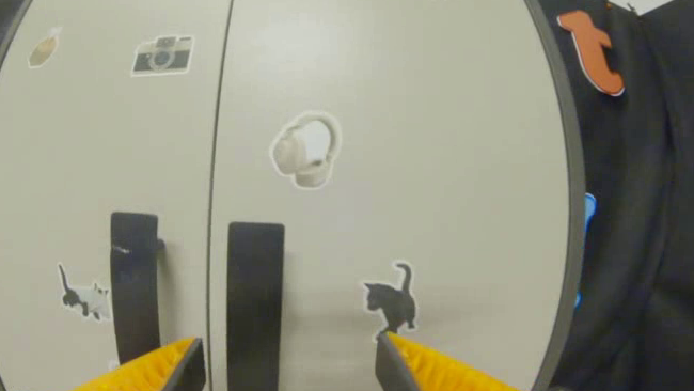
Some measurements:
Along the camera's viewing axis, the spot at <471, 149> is 20.6 centimeters out.
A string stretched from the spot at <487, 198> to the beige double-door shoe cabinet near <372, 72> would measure 11.5 centimeters.
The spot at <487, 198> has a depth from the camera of 20.4 centimeters.
